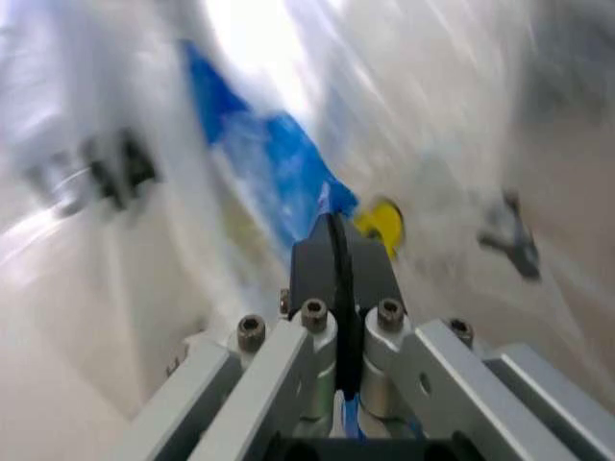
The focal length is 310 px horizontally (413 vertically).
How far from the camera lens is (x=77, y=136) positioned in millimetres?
187

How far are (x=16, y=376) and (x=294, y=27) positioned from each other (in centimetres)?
28.1

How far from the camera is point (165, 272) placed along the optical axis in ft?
0.775

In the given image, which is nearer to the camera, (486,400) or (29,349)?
(486,400)

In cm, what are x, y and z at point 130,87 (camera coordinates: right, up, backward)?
(-10.8, 6.6, -19.1)

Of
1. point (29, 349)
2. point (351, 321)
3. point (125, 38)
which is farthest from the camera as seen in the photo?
point (29, 349)

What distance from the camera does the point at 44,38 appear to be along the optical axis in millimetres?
169

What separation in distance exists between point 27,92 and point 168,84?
74 mm

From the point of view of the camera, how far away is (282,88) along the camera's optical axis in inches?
7.51

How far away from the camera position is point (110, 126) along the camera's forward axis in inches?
7.57

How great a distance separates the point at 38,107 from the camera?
177 millimetres

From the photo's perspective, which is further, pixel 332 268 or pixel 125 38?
pixel 125 38

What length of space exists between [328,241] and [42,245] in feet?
0.637

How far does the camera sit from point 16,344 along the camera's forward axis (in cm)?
23.1

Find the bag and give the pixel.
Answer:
(259, 162)

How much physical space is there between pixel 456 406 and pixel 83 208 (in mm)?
225

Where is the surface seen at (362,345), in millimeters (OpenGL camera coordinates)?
(17, -25, -93)

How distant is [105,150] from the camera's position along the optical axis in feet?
0.639
